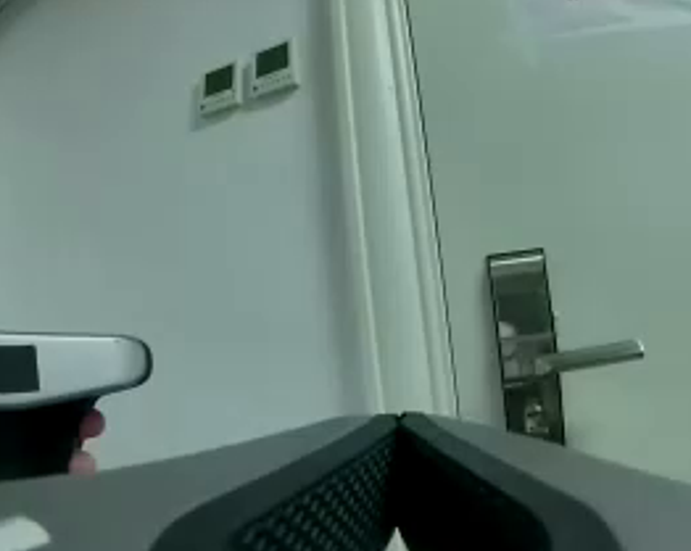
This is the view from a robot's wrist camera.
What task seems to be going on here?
Unclear, possibly approaching a door

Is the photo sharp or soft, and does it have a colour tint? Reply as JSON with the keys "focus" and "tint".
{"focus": "soft", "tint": "greenish"}

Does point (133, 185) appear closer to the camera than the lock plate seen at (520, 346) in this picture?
no

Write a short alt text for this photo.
A gripper's view of a pale door with a metal lever handle, beside a wall with two small control panels.

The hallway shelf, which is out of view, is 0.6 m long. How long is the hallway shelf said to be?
0.6 m

